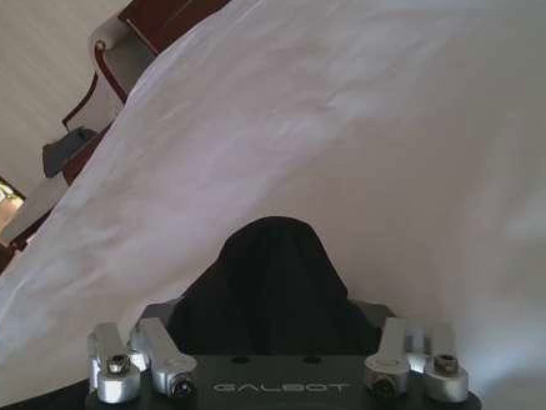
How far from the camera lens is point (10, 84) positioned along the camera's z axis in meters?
3.675

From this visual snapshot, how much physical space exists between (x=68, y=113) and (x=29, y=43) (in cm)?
58.2

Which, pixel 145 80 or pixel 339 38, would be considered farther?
pixel 145 80

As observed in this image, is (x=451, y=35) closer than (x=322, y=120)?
Yes

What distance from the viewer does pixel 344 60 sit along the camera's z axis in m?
0.422

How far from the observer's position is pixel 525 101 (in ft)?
0.738

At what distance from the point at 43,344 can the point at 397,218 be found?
0.347m

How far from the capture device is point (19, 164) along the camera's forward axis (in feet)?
13.384

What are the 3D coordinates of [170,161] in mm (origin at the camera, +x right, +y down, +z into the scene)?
(-113, -47, 534)

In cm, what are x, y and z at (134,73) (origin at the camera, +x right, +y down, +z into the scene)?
(-87.2, -83.0, 302.4)

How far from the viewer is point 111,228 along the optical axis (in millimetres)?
521

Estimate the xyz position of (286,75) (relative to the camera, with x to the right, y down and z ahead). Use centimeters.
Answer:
(1.3, -12.9, 48.9)

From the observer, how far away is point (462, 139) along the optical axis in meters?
0.240

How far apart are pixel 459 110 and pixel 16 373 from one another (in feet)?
1.330

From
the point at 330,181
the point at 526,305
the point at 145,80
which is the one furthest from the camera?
the point at 145,80

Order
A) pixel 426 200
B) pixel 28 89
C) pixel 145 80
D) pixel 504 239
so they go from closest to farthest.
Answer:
pixel 504 239 → pixel 426 200 → pixel 145 80 → pixel 28 89

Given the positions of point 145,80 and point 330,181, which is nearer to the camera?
point 330,181

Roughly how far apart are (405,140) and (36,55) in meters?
3.901

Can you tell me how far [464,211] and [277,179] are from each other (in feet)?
0.577

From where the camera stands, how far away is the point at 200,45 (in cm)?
107.3

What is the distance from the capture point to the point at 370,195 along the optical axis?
26.5 cm

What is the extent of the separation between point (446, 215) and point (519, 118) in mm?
56

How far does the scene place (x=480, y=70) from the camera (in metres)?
0.274
